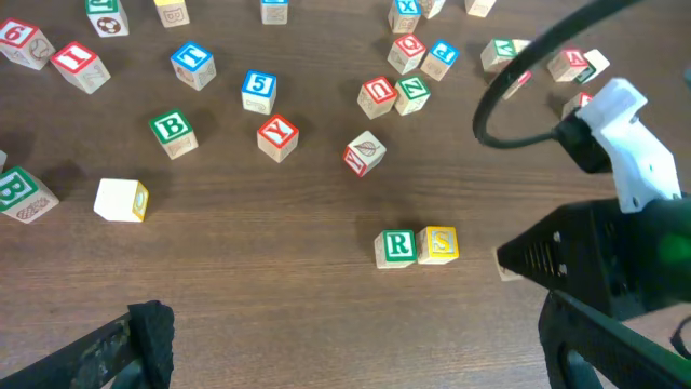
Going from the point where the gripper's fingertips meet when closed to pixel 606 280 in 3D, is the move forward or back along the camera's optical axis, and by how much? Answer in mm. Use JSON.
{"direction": "forward", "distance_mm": 87}

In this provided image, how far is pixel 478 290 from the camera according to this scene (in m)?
0.35

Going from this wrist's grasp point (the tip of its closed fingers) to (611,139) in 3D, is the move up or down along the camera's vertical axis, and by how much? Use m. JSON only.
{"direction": "up", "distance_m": 0.065}

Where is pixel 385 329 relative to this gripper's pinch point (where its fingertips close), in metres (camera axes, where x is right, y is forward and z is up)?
(0.038, 0.228, -0.090)

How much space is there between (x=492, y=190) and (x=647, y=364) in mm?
362

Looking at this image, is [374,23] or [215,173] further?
[374,23]

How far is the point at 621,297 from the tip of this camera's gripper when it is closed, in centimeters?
17.2

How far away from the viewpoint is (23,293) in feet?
0.93

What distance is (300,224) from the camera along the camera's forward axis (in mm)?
346

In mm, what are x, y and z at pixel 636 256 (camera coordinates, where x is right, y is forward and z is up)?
(159, 189, -33)

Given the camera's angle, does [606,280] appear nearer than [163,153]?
Yes

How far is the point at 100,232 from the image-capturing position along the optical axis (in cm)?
31.0

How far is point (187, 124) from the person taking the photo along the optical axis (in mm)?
331

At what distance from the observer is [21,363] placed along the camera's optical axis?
265 millimetres

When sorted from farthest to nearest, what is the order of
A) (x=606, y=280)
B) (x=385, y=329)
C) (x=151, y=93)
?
(x=151, y=93) > (x=385, y=329) > (x=606, y=280)

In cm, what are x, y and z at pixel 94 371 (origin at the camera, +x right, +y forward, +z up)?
(-4.9, 6.8, -3.4)

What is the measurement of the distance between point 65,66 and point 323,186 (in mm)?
271

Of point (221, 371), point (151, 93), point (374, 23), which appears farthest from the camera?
point (374, 23)

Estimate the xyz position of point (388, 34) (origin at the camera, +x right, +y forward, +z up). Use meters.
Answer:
(0.057, 0.468, 0.216)

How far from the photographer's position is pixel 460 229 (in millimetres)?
376

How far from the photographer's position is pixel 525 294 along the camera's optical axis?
362mm

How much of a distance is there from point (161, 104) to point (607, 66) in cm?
62.2

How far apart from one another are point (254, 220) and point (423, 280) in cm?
17.6

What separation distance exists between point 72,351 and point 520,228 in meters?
0.41

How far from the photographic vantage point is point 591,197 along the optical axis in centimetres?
42.6

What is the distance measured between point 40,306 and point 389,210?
12.40 inches
